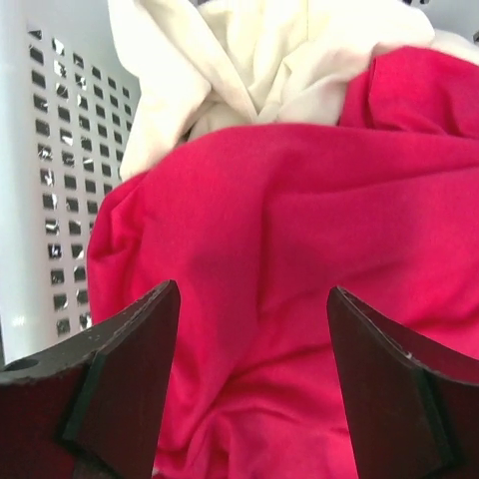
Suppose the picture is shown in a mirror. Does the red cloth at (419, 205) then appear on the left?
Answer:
yes
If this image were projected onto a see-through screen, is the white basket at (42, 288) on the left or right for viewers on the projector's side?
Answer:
left
